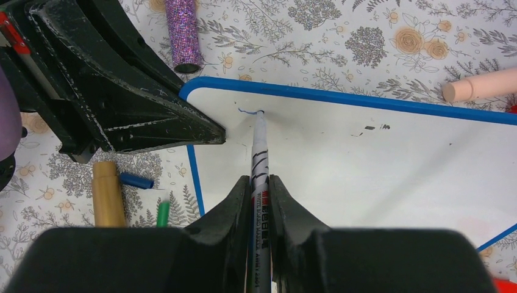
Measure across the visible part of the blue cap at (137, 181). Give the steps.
True span ≈ 4.6 cm
Endpoints: (118, 176), (152, 186)
Apparent span = √((152 − 118)² + (186 − 176)²) = 35 px
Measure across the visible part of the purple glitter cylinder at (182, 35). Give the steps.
True span ≈ 3.5 cm
Endpoints: (169, 37), (196, 34)
Apparent span = √((196 − 169)² + (37 − 34)²) = 27 px
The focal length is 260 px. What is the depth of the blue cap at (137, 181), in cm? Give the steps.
Depth = focal length × true span / apparent span = 260 × 4.6 / 35 = 34.2 cm
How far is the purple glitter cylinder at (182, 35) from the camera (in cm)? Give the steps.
Depth = focal length × true span / apparent span = 260 × 3.5 / 27 = 33.7 cm
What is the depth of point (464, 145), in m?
0.177
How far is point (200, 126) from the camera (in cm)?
18.2
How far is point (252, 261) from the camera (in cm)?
10.7
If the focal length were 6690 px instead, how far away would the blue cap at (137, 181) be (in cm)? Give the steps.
Depth = focal length × true span / apparent span = 6690 × 4.6 / 35 = 879.3 cm
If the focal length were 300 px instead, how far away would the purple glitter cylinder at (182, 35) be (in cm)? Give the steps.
Depth = focal length × true span / apparent span = 300 × 3.5 / 27 = 38.9 cm
